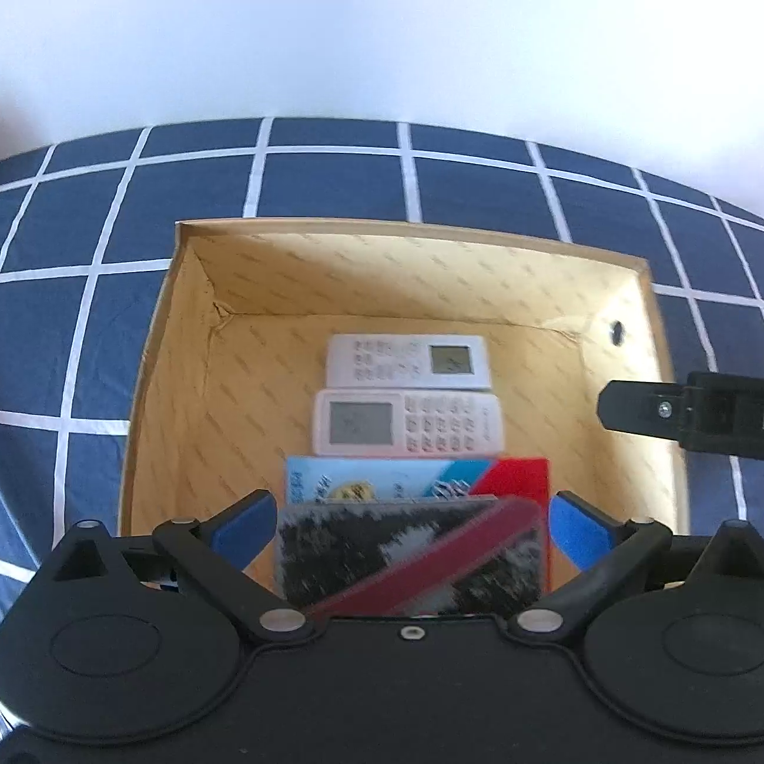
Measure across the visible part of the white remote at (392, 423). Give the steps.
True size ~ 12.9 cm
Edge pixels: (313, 423), (502, 424)
Size in pixels = sqrt((502 - 313)**2 + (424 - 423)**2) = 189 px
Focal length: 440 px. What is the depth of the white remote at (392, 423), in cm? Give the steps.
Distance = focal length * true size / size in pixels = 440 * 12.9 / 189 = 30.0 cm
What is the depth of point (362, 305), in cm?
32.8
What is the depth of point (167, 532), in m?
0.09
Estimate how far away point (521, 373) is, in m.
0.34
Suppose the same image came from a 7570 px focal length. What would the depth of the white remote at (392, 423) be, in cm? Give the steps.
Distance = focal length * true size / size in pixels = 7570 * 12.9 / 189 = 516.7 cm
